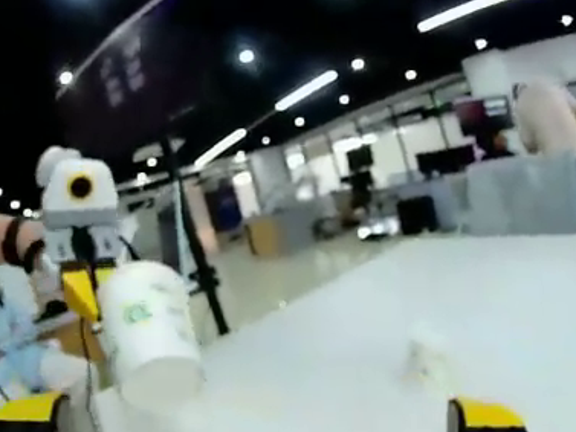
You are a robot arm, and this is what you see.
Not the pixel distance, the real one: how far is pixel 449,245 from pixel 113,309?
108.9 cm
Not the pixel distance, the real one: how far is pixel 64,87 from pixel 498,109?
319.1 cm
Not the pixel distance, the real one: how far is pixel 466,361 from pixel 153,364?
44.3 cm
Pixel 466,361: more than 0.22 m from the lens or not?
Yes
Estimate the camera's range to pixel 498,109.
245.4 cm
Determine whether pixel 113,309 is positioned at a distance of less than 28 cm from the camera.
Yes
